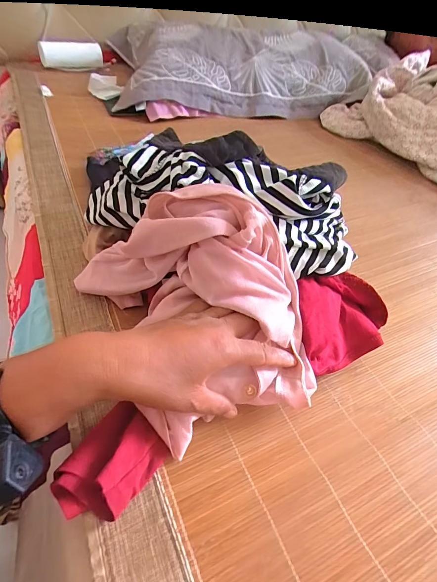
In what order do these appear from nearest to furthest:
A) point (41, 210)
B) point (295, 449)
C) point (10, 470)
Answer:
point (10, 470)
point (295, 449)
point (41, 210)

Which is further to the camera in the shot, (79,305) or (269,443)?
(79,305)

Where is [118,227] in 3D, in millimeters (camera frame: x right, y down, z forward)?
(-122, -78, 389)

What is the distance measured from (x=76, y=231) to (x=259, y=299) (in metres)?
0.311

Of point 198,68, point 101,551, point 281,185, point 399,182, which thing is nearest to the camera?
point 101,551

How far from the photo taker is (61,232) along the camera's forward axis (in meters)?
0.459

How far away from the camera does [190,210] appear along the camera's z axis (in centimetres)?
29.8

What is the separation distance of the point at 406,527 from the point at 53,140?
0.840 m

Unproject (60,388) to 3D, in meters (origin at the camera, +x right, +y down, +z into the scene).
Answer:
(-0.106, 0.065, 0.214)

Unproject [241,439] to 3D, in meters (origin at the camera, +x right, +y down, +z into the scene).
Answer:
(0.021, 0.134, 0.286)

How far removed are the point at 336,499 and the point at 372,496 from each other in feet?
0.103

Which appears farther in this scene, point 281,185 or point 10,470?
point 281,185

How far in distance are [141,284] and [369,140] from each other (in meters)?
0.730

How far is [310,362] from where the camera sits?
307 mm

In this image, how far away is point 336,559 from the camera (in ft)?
0.762

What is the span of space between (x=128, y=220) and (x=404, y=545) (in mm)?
396

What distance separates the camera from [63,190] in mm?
538

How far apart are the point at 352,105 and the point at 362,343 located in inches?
28.93

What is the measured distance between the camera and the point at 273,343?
0.292 metres

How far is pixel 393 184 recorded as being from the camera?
2.164ft

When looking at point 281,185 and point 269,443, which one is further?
point 281,185

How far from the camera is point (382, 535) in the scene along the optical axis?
0.244 meters

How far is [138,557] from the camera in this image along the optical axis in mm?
224
